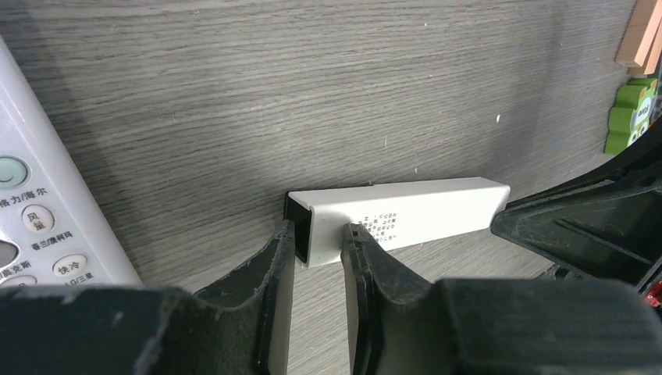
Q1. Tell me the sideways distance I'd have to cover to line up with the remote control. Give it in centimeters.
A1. 7.4 cm left.

